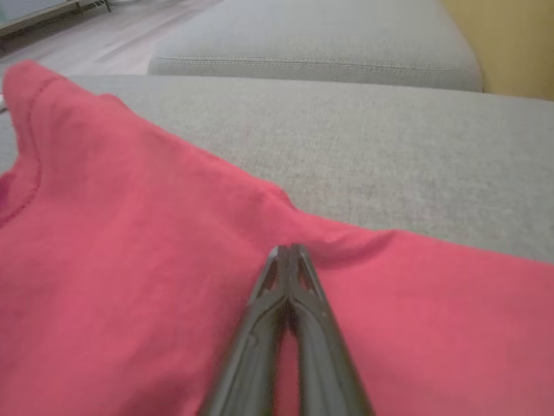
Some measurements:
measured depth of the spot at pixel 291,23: 48 centimetres.
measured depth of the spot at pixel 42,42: 197 centimetres.
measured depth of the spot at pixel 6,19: 180 centimetres.
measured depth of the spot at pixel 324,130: 19 centimetres.
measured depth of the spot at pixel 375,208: 13 centimetres.
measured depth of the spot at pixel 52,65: 159 centimetres.
